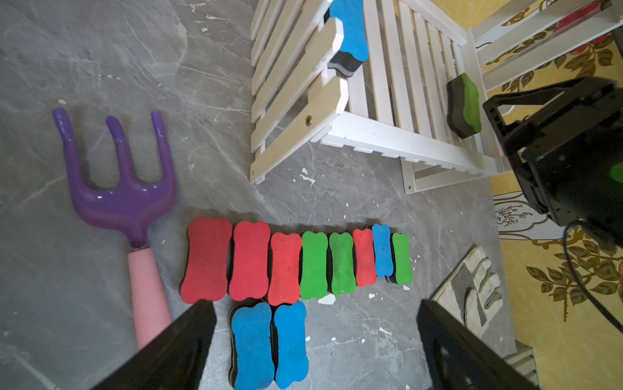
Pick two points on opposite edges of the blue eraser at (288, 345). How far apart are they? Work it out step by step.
Actual size ≈ 2.9 cm
Opposite edges: (278, 345), (305, 345)
Apparent size = 305 - 278 = 27 px
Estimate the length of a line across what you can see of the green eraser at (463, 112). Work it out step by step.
Actual size ≈ 7.3 cm
Opposite edges: (460, 74), (465, 137)
Apparent size = sqrt((465 - 460)^2 + (137 - 74)^2) = 63 px
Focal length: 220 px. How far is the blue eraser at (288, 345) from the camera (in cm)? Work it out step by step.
Distance from the camera = focal length * actual size / apparent size = 220 * 2.9 / 27 = 23.6 cm
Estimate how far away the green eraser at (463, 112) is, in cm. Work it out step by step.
Distance from the camera = focal length * actual size / apparent size = 220 * 7.3 / 63 = 25.5 cm
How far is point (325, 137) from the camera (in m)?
0.15
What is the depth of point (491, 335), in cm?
46.0
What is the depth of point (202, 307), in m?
0.10
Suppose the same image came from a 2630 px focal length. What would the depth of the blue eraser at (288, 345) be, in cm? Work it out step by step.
Distance from the camera = focal length * actual size / apparent size = 2630 * 2.9 / 27 = 282.5 cm
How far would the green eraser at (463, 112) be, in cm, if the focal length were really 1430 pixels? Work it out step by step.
Distance from the camera = focal length * actual size / apparent size = 1430 * 7.3 / 63 = 165.7 cm
